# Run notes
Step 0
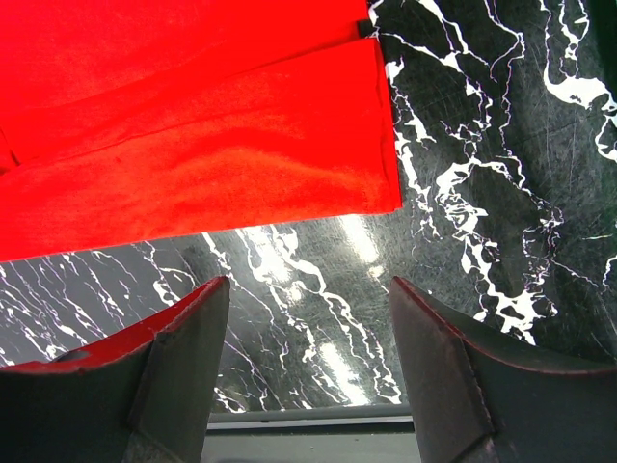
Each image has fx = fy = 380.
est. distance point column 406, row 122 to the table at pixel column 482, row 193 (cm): 7
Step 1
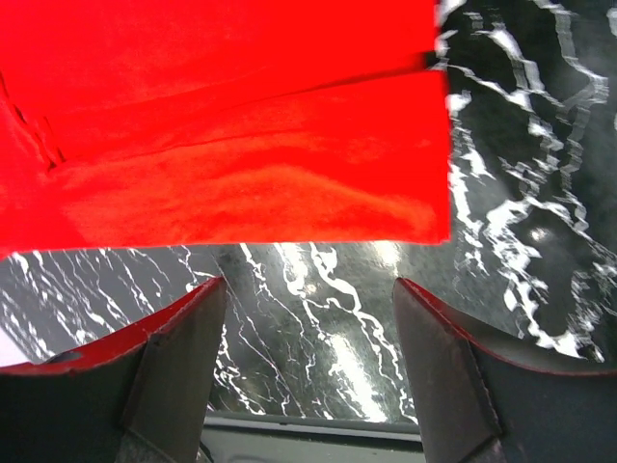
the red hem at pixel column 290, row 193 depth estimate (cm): 29
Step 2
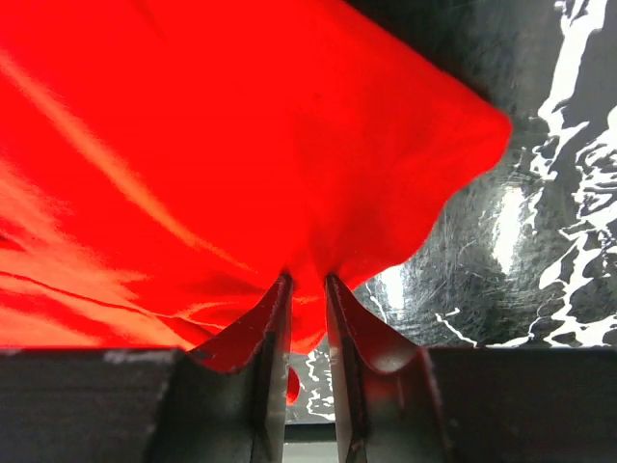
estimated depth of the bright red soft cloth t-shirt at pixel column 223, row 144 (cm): 11
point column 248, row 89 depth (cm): 10
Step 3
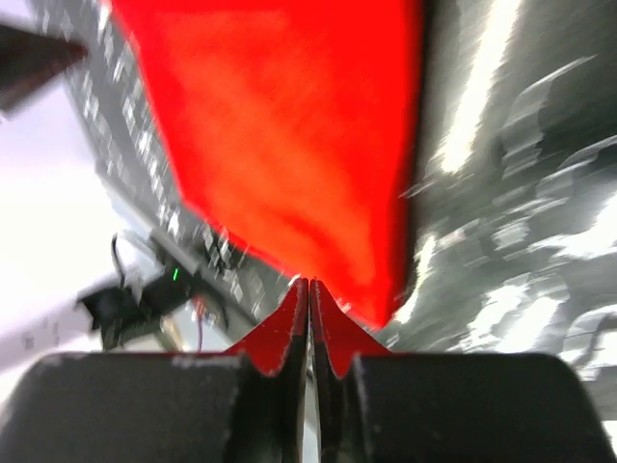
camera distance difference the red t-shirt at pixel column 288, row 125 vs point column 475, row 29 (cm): 8
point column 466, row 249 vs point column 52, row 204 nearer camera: point column 466, row 249
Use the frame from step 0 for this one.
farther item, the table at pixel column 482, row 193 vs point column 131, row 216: point column 131, row 216
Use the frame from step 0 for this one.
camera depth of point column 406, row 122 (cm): 24
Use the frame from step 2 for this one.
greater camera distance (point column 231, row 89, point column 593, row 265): point column 593, row 265
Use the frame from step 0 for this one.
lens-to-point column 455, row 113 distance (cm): 23
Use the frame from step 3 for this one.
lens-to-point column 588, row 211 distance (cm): 13
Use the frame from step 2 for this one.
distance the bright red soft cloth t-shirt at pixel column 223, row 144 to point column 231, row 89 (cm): 2
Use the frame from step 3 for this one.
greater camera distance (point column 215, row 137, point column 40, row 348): point column 40, row 348
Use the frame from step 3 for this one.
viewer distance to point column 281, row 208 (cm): 26
